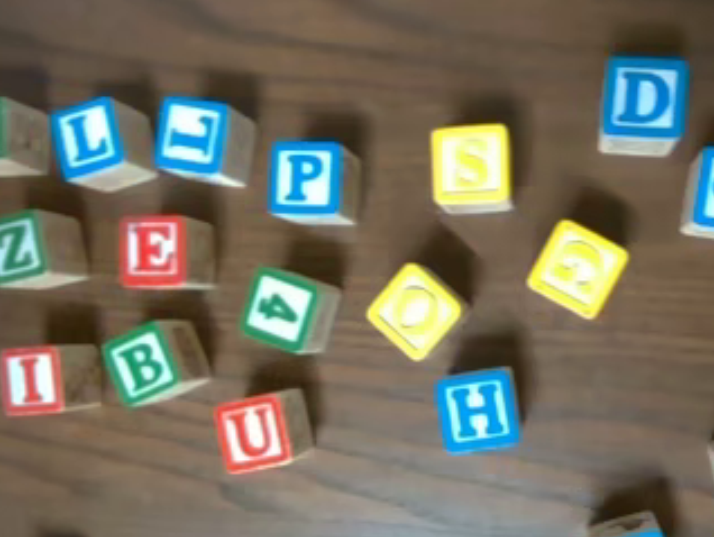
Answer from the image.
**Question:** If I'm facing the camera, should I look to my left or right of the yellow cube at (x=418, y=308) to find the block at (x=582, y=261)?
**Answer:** Left

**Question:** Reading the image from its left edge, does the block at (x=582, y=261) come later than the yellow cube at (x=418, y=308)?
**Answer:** Yes

